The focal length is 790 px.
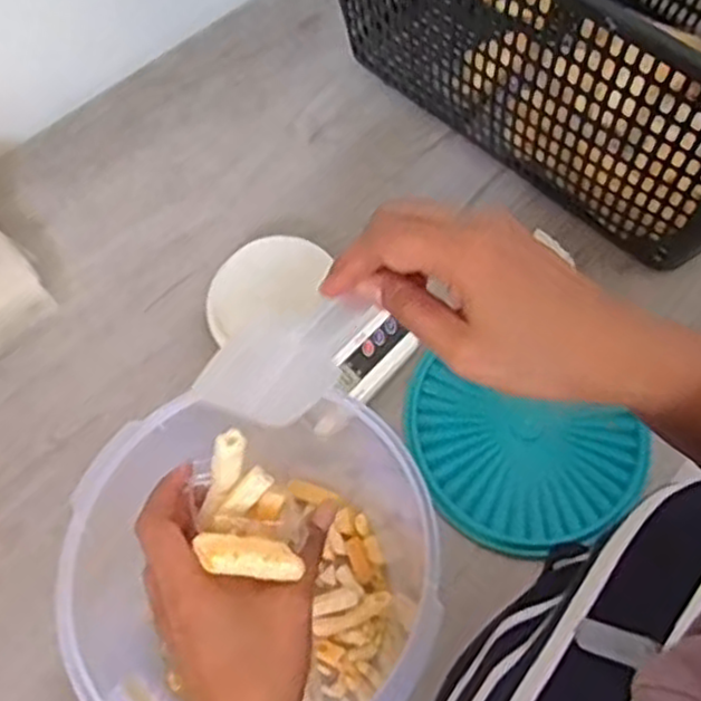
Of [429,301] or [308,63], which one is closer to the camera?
[429,301]

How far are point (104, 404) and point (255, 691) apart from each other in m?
0.367

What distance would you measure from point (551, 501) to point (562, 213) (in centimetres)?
28.3

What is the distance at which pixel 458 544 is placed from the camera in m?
0.682

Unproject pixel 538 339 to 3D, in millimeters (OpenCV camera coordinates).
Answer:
(78, -6, 328)

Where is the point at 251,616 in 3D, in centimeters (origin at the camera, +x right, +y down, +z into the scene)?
(-4.6, 12.4, 43.0)

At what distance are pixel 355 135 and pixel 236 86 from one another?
15.3cm

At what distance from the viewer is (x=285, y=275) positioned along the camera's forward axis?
73.3 cm

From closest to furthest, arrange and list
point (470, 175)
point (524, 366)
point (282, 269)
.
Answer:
point (524, 366) → point (282, 269) → point (470, 175)

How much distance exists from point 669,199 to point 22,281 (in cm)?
57.6

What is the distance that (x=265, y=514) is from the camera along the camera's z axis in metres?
0.457

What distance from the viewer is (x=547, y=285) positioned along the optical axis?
1.075 feet

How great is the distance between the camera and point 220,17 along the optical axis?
0.897m

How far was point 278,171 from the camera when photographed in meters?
0.815

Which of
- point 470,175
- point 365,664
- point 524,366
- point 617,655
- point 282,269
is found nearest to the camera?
point 617,655

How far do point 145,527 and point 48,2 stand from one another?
534 millimetres

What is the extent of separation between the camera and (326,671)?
639 millimetres

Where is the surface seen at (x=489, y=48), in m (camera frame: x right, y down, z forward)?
(0.122, -0.264, 0.649)

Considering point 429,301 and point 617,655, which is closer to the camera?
point 617,655

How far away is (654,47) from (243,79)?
20.03 inches

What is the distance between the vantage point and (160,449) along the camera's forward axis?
1.977 ft

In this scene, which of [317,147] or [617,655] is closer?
[617,655]

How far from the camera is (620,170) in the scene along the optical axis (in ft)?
2.154
